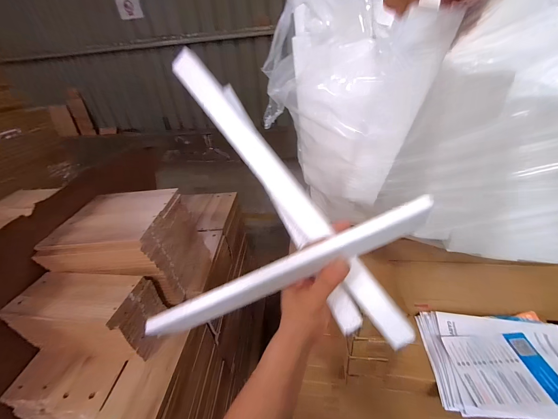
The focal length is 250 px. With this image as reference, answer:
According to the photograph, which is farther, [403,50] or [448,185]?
[448,185]

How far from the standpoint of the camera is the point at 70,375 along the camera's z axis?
610mm

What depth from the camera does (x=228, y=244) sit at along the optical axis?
110.5 cm

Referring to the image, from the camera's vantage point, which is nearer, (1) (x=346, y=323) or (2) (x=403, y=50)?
(2) (x=403, y=50)

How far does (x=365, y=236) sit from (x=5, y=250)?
2.888 feet

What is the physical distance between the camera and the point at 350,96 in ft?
0.896

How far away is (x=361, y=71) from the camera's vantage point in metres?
0.262

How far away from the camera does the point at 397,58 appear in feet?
0.790

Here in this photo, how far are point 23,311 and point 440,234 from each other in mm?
928

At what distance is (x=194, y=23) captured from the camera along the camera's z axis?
2.151 ft

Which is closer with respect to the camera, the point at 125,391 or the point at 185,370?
the point at 125,391

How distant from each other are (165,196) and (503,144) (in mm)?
910

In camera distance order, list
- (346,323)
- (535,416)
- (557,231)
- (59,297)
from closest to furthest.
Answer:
1. (346,323)
2. (557,231)
3. (535,416)
4. (59,297)

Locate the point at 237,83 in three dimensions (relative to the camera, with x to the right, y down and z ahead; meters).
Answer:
(-0.123, -0.374, 0.733)

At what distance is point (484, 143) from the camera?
0.277 m

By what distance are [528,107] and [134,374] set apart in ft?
2.809

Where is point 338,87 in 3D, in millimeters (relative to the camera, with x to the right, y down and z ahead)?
(66, -135, 273)

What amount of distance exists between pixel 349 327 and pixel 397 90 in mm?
256

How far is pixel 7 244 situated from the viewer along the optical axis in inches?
24.74

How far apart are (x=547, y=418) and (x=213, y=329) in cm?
87.8

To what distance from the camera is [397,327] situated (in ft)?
0.833

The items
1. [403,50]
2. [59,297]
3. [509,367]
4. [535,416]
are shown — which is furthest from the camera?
[59,297]

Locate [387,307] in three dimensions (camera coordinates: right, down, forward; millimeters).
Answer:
(113, 102, 255)
